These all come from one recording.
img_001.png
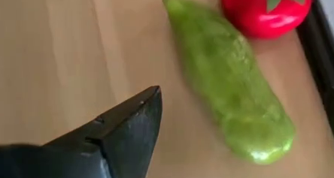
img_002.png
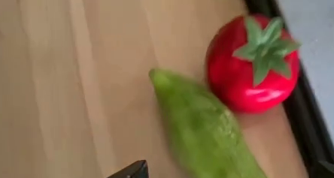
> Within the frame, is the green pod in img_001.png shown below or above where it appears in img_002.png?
Above
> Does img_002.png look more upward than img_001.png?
Yes
